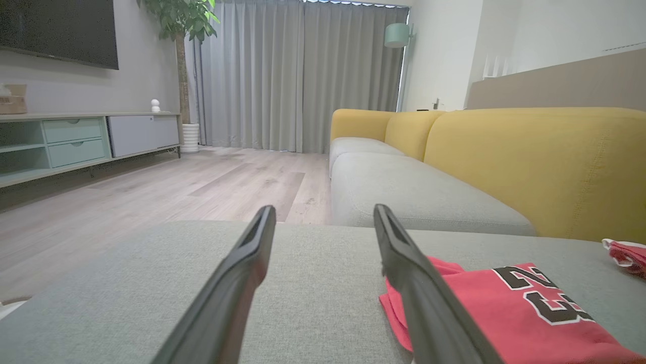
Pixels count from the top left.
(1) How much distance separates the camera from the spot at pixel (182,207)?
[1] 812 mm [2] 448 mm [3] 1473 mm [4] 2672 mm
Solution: 3
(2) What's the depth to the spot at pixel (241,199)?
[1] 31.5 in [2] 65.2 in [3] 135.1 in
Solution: 2
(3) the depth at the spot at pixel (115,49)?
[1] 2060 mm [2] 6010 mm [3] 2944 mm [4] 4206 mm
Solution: 1
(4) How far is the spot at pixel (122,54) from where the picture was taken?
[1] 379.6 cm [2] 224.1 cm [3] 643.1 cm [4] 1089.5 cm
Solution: 2
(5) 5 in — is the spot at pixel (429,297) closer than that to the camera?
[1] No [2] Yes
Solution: 2
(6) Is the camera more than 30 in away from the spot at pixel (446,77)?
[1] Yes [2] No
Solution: 1
